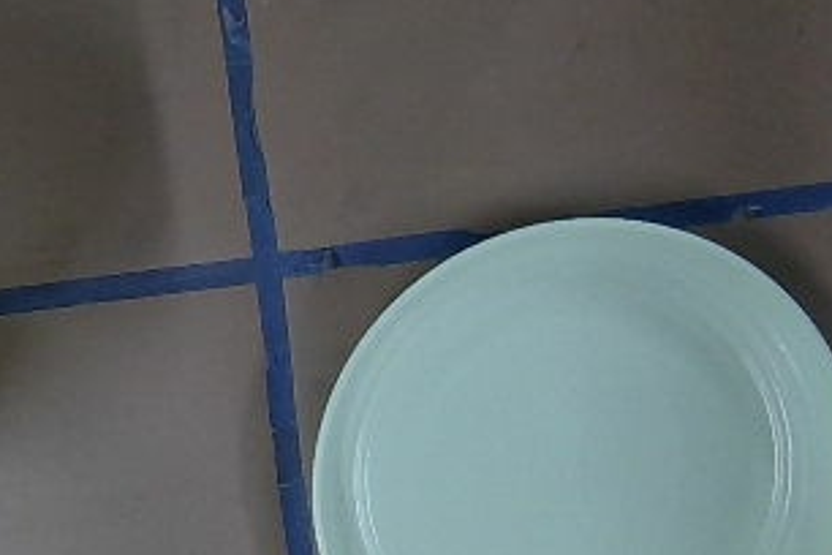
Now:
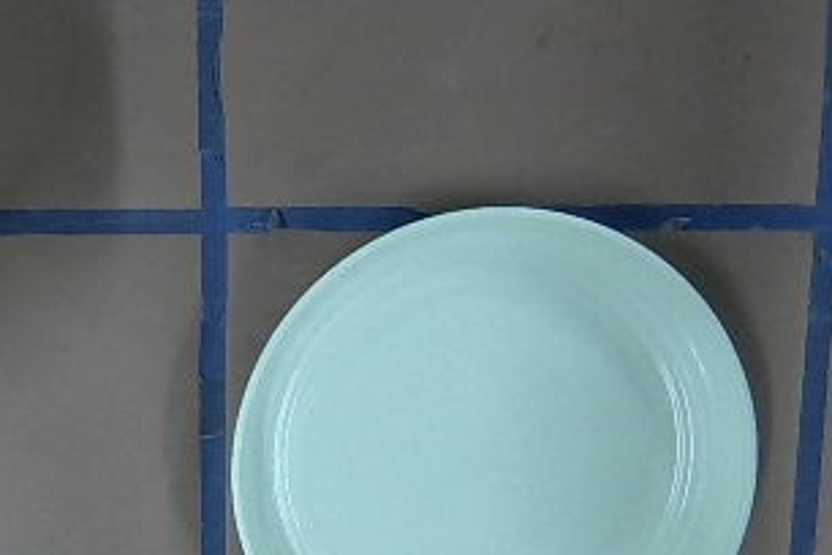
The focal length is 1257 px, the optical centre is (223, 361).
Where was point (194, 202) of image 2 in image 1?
[245, 252]
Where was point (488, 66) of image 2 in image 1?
[528, 77]
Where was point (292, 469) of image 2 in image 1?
[375, 510]
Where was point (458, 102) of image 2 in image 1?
[502, 117]
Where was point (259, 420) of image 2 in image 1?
[336, 462]
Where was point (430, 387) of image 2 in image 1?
[508, 411]
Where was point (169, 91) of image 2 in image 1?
[207, 144]
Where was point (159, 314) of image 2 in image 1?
[223, 368]
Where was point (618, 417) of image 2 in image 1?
[708, 420]
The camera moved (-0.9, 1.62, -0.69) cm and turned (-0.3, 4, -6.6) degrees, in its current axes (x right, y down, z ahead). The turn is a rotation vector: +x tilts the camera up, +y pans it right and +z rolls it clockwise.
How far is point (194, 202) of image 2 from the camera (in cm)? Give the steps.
Same point in image 1: (245, 252)
Lens distortion: small
Corrected for the turn = (245, 252) rotated by (0.3, -4, 6.6) degrees = (170, 243)
Disparity in y = 243 - 202 = 41 px
Pixels from centre = 243 - 361 = -118 px
Depth = (focal length * move down - pixels from centre * move ahead) / disparity = (1257 * 1.62 - (-118) * (-0.69)) / 41 = (2036.34 - 81.42) / 41 = 1954.92 / 41 = 47.7 cm
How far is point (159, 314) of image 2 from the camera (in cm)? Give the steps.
Same point in image 1: (223, 368)
Lens distortion: small
Corrected for the turn = (223, 368) rotated by (0.3, -4, 6.6) degrees = (135, 356)
Disparity in y = 356 - 314 = 42 px
Pixels from centre = 356 - 361 = -5 px
Depth = (focal length * move down - pixels from centre * move ahead) / disparity = (1257 * 1.62 - (-5) * (-0.69)) / 42 = (2036.34 - 3.45) / 42 = 2032.89 / 42 = 48.4 cm
